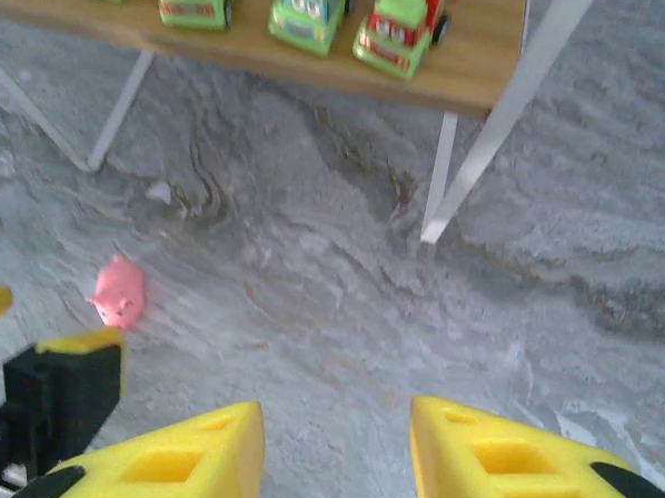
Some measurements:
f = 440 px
the camera and pixel column 524, row 418 less than 20 centimeters apart?
Answer: No
the camera and pixel column 304, row 49 less than 50 centimeters apart?
Answer: Yes
the camera and pixel column 93, row 477 less than 4 centimeters apart?
Answer: No
the camera and pixel column 353, row 196 less than 18 centimeters apart?
Answer: No
the camera and pixel column 151, row 258 less than 20 centimeters apart?
Answer: No
the camera and pixel column 273, row 266 less than 20 centimeters apart?
Answer: No
How far is pixel column 589, row 71 from me, looking through this camera?
Answer: Pixel column 589, row 71 sits about 41.0 centimeters away.
